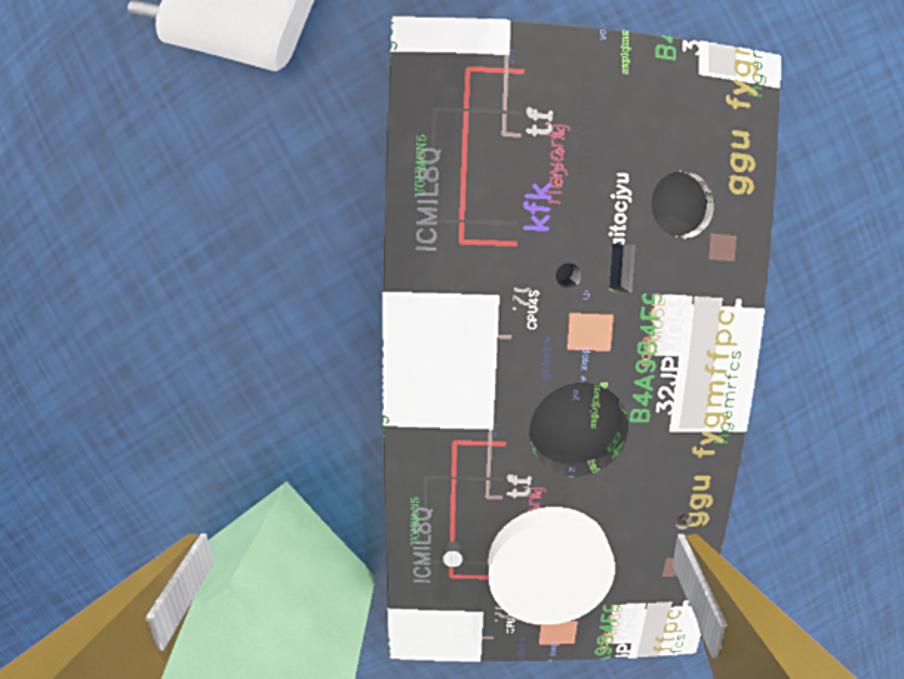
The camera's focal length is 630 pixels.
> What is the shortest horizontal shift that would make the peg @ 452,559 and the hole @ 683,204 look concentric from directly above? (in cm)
roughly 12.7 cm
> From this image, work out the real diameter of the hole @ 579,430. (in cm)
roughly 3.0 cm
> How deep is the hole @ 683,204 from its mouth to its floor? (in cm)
roughly 0.5 cm
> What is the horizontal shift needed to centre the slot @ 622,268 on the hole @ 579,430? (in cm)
roughly 5.0 cm
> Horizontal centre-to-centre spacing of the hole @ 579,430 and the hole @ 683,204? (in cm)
roughly 7.3 cm
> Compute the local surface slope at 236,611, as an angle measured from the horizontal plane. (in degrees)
roughly 1 deg
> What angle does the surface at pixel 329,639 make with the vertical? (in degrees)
roughly 0 deg
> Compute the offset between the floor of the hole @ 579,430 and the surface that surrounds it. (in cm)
roughly 1.0 cm
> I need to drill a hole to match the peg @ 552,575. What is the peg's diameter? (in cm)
roughly 4.0 cm
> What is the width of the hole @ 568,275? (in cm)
roughly 0.7 cm
